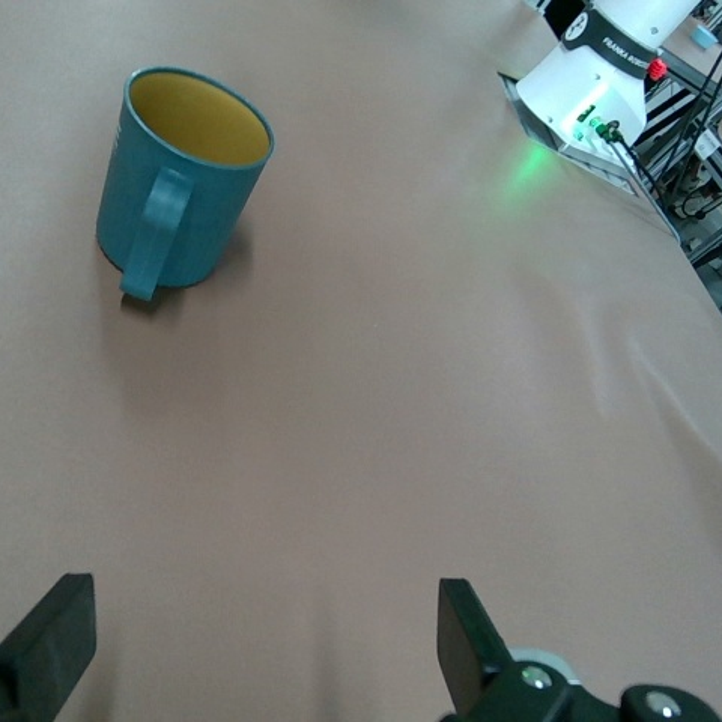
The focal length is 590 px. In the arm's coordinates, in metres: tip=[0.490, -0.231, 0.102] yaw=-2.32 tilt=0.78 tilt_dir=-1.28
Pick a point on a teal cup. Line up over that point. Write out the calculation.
Teal cup: pixel (169, 202)
Where the gripper would land: (171, 637)
Gap right in the picture ≈ -0.038 m
Gap up in the picture ≈ 0.176 m
Picture right, in the arm's axes = (cos(yaw), sin(yaw)) = (cos(-2.32), sin(-2.32)) = (-0.681, -0.732)
Picture up, in the arm's axes = (-sin(yaw), cos(yaw)) = (0.732, -0.681)
Move = gap right · picture right + gap up · picture up = -0.038 · (-0.681, -0.732) + 0.176 · (0.732, -0.681) = (0.155, -0.092) m
New position = tip + move = (0.490, -0.231) + (0.155, -0.092) = (0.645, -0.323) m
Length of the move = √(0.155² + (-0.092)²) = 0.180 m
Lined up before moving (within 0.02 m)? 0.180 ≥ 0.02, so no
